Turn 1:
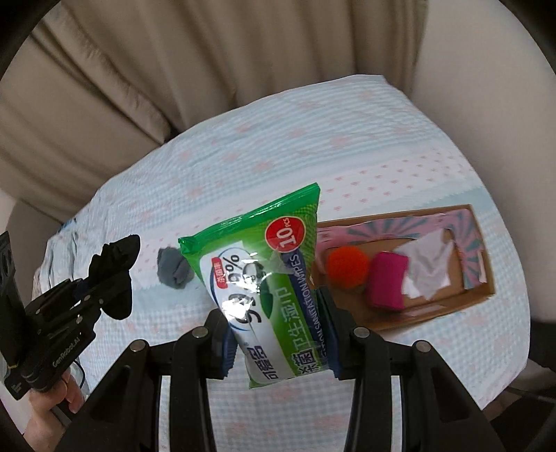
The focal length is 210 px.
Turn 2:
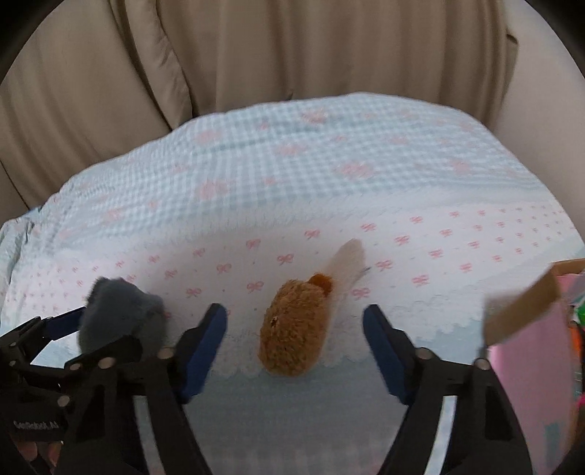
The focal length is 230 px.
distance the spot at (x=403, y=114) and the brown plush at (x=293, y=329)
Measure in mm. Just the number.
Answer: 460
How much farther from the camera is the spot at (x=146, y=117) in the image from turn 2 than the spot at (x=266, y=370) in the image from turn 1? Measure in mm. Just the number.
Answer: 348
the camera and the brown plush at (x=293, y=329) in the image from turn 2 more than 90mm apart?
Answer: yes
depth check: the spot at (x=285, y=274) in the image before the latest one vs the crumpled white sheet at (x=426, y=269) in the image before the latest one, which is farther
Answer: crumpled white sheet at (x=426, y=269) in the image before the latest one
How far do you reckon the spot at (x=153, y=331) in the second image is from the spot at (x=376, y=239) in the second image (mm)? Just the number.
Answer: 220
